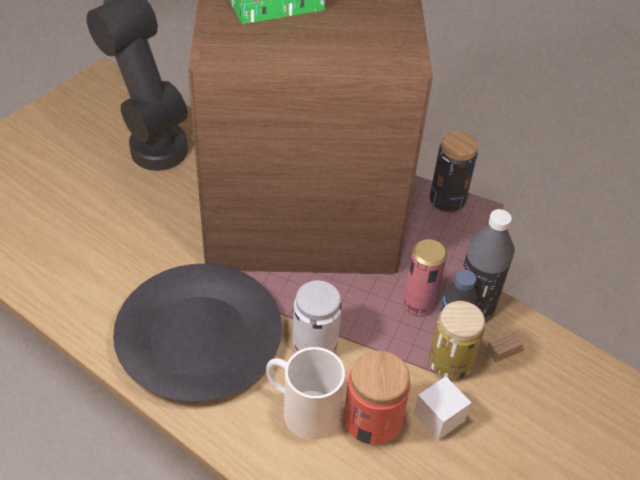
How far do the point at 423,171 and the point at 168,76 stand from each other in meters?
0.953

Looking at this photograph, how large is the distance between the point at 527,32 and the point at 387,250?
2.132 meters

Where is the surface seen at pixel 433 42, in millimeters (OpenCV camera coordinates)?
(418, -727, 3199)

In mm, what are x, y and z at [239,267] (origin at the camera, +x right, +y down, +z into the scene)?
(-133, 45, 1435)

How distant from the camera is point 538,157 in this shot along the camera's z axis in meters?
2.815

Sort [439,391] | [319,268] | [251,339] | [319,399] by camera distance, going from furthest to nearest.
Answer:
[319,268] > [251,339] > [439,391] > [319,399]

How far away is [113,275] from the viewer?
1.428 metres

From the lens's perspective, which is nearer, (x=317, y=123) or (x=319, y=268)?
(x=317, y=123)

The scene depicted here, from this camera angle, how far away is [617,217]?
2.654 metres

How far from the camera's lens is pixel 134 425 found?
2.118 metres

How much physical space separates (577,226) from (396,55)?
63.32 inches

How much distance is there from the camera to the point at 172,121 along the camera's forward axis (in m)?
1.537

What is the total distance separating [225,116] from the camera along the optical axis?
1.189 m

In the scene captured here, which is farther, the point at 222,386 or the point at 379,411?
the point at 222,386

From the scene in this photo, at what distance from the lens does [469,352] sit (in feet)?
4.146

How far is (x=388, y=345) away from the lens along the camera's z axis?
1.358m

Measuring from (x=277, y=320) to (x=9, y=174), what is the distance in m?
0.592
